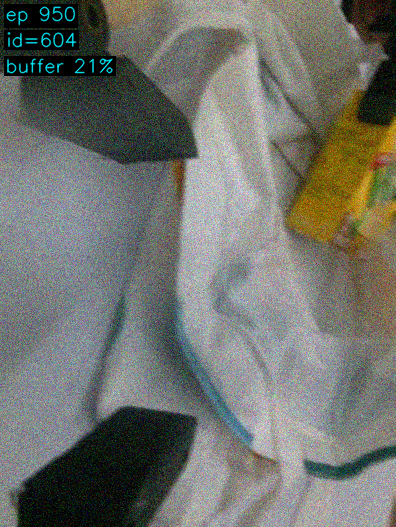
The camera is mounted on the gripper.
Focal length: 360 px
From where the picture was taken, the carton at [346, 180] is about 9.4 inches away.
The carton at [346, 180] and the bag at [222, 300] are 5.3 inches apart.
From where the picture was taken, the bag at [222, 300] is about 6.6 inches away.
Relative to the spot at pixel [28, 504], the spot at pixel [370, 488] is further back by 11.1 inches.
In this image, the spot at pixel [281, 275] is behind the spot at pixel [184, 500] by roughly 1.2 inches.
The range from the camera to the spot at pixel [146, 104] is 2.8 inches.
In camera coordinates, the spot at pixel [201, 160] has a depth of 6.1 inches.
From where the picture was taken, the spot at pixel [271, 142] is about 10.2 inches away.
